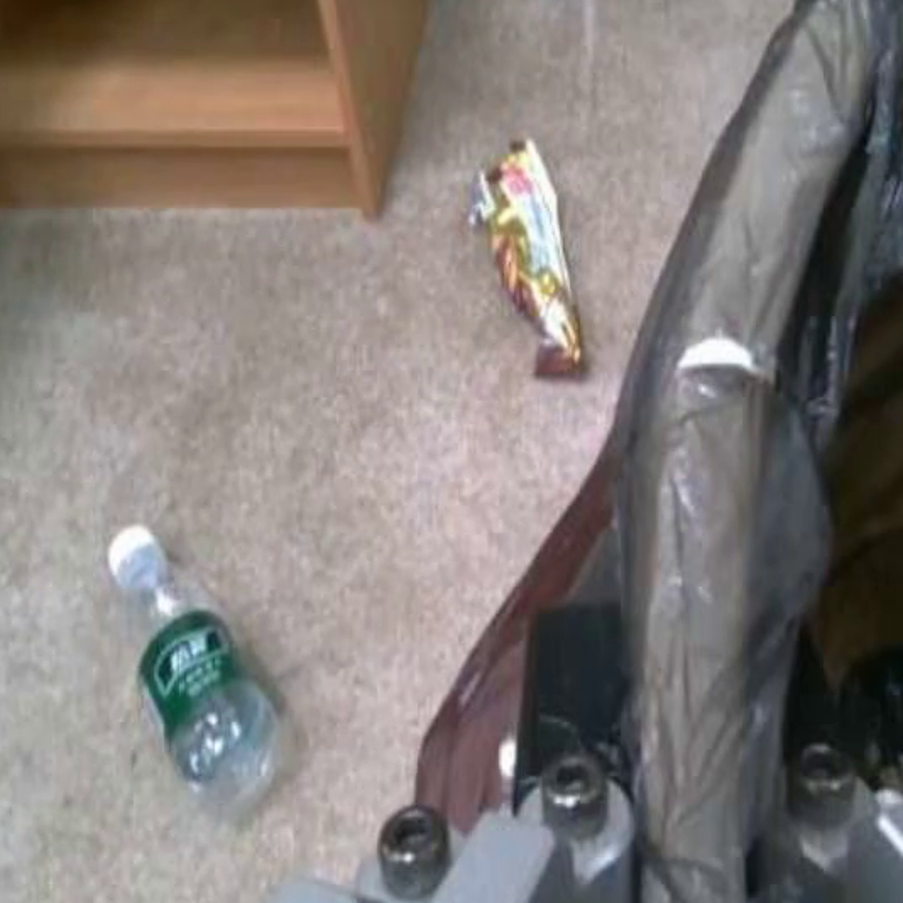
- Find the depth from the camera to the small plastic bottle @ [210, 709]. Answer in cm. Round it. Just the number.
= 52
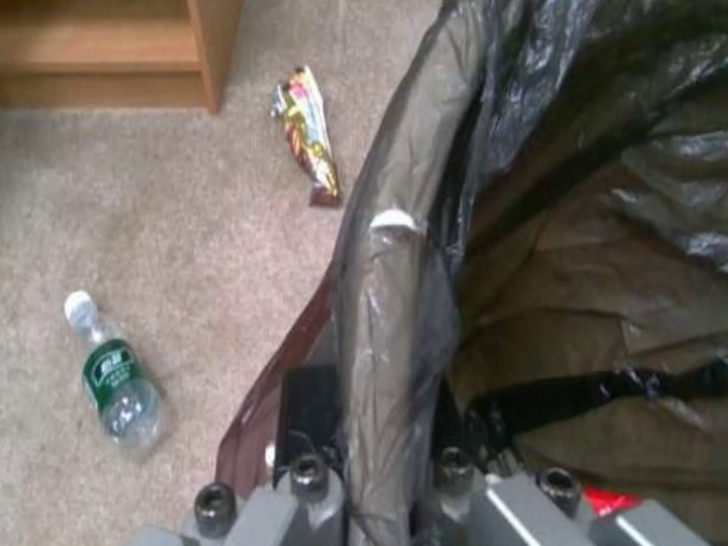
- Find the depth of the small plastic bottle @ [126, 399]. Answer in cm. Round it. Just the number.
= 52
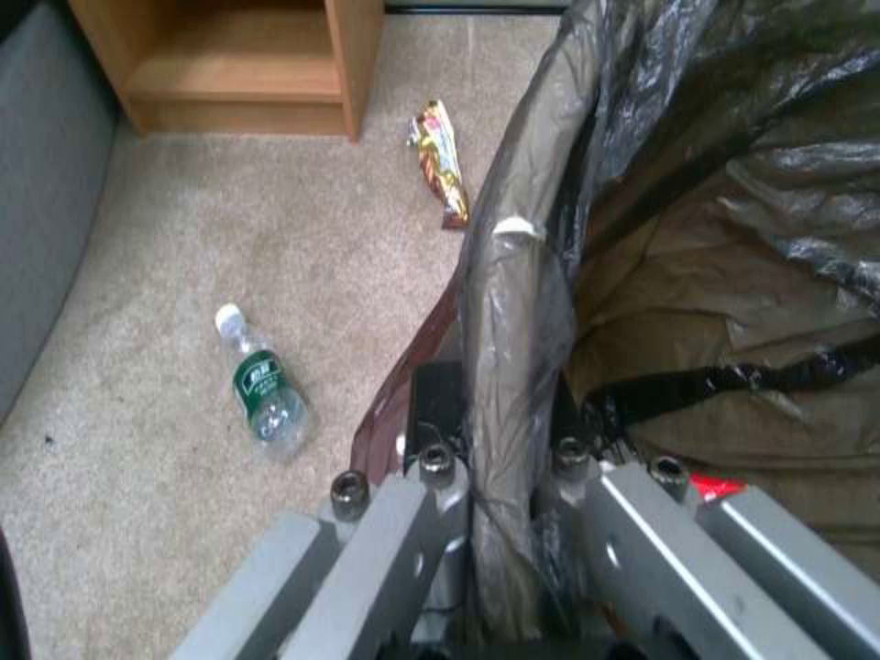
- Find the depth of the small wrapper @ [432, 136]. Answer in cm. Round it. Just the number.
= 74
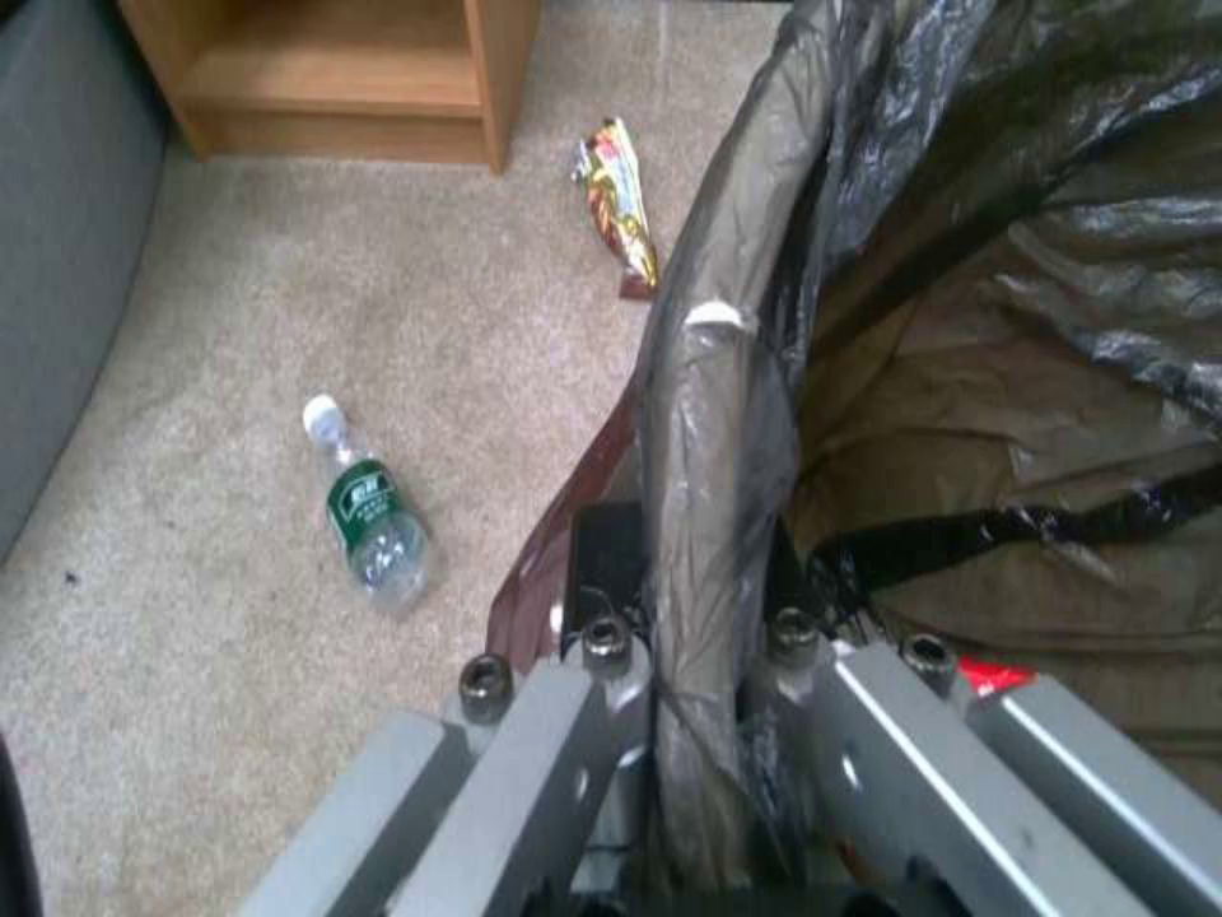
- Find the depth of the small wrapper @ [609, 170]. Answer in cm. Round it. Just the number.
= 73
